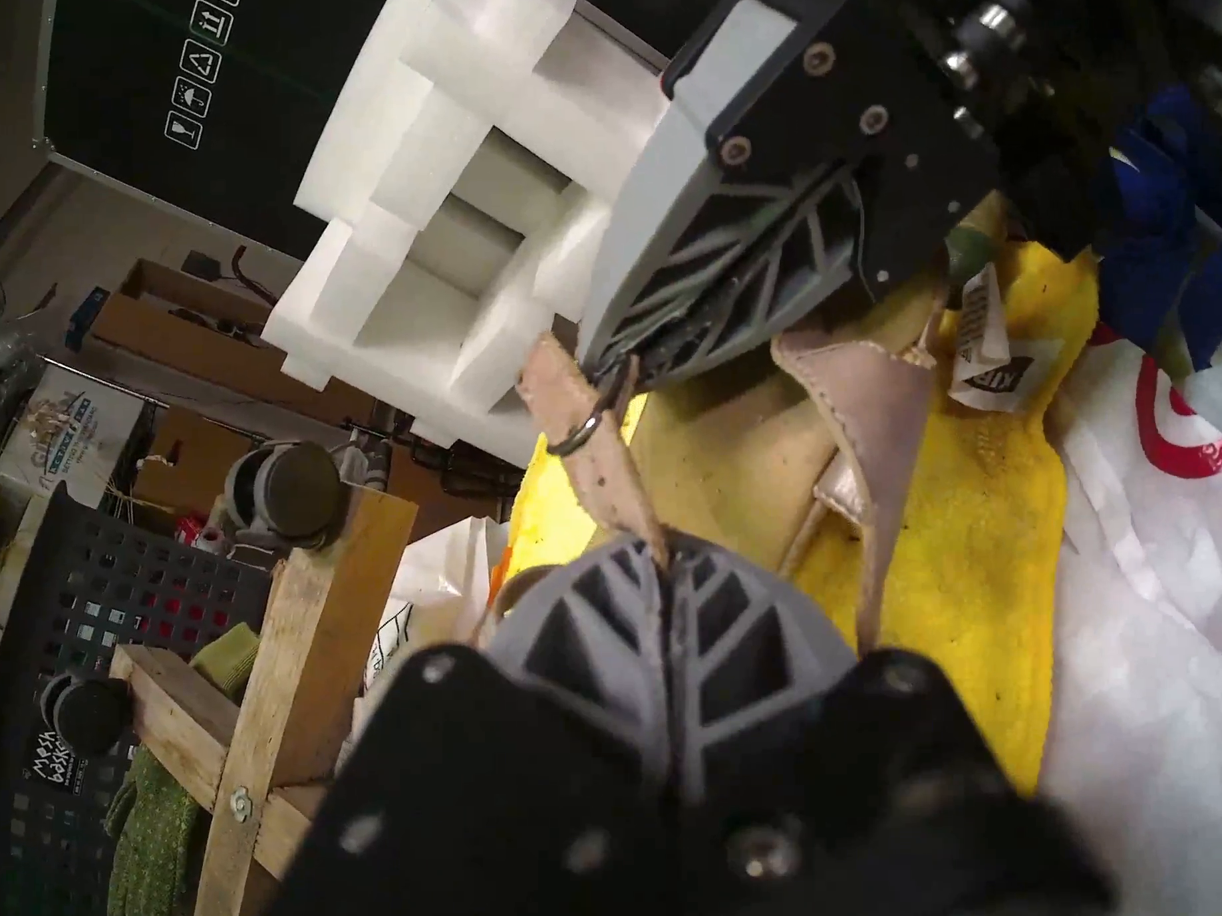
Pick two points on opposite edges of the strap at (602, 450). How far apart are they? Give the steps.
True size ≈ 1.4 cm
Edges: (566, 472), (623, 438)
Size in pixels = √((623 - 566)² + (472 - 438)²) = 66 px
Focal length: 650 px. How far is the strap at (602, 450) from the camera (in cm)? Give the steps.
Distance from the camera = focal length × true size / size in pixels = 650 × 1.4 / 66 = 13.8 cm
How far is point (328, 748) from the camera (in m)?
0.290
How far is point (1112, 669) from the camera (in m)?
0.125
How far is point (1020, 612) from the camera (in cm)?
14.3
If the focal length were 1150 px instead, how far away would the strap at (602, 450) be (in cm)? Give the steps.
Distance from the camera = focal length × true size / size in pixels = 1150 × 1.4 / 66 = 24.4 cm
